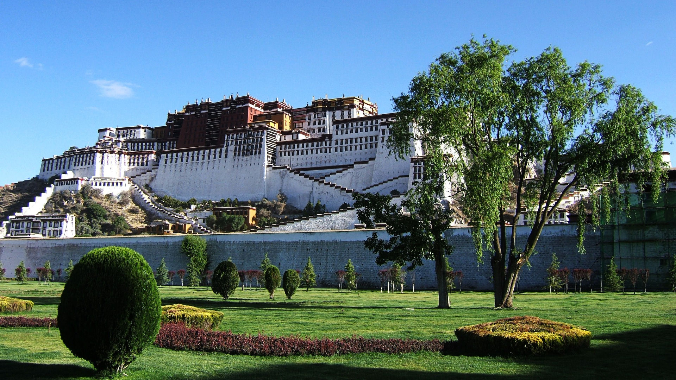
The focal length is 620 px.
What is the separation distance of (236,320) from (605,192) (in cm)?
1375

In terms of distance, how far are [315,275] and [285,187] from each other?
1431 inches

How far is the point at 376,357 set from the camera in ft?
36.9

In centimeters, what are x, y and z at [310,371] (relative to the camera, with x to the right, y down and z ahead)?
(-44, 292, 1001)

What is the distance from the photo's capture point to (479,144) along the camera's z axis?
22234 millimetres

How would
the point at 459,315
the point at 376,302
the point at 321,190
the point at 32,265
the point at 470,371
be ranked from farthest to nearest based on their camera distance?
1. the point at 321,190
2. the point at 32,265
3. the point at 376,302
4. the point at 459,315
5. the point at 470,371

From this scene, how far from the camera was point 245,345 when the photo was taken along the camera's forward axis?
1177 cm

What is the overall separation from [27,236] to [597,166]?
65.9m

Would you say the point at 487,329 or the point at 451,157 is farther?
the point at 451,157

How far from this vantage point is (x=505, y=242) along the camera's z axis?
2270cm

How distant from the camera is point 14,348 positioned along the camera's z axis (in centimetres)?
1209

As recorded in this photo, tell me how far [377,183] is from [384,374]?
6390cm

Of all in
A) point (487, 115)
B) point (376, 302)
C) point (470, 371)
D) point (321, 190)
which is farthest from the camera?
point (321, 190)

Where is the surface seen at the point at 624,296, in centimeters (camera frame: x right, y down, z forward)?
(1285, 477, 2797)

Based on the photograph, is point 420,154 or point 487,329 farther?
point 420,154

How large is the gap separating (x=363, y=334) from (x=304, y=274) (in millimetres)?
28984

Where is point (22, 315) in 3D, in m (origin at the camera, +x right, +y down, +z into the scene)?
(-9.13, 3.62, 17.98)

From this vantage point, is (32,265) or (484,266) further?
(32,265)

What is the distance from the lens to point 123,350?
9.18 meters

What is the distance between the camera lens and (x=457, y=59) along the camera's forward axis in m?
23.2

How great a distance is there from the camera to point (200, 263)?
159 ft

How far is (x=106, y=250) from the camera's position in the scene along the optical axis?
372 inches

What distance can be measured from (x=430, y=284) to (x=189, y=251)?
64.4 feet
